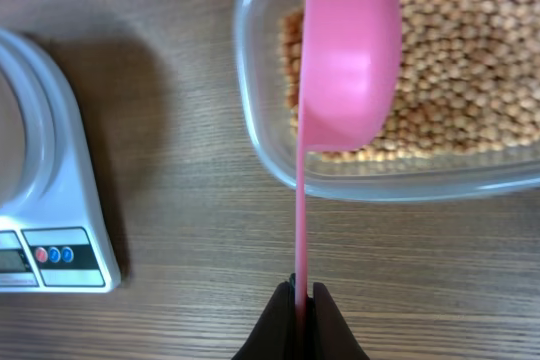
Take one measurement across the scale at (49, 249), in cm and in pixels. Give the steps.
Actual size ≈ 19.4 cm
Edges: (53, 62), (53, 292)
Size in pixels = 292 − 62 = 230 px
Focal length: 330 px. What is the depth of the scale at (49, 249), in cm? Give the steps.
Depth = focal length × actual size ÷ size in pixels = 330 × 19.4 ÷ 230 = 27.8 cm
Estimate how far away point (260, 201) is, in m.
0.24
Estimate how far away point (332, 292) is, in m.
0.24
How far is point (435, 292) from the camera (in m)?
0.22
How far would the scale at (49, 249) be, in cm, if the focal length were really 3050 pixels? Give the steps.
Depth = focal length × actual size ÷ size in pixels = 3050 × 19.4 ÷ 230 = 257.3 cm
